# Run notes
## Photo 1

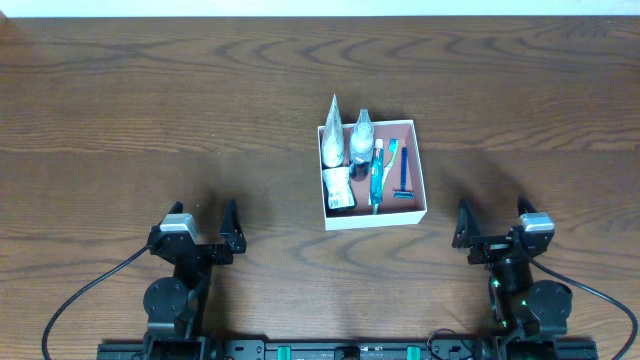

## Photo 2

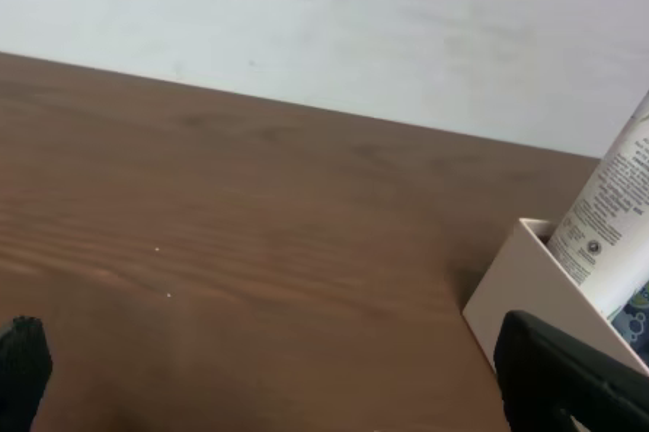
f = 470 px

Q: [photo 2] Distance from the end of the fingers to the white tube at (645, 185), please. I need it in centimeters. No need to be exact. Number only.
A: 24
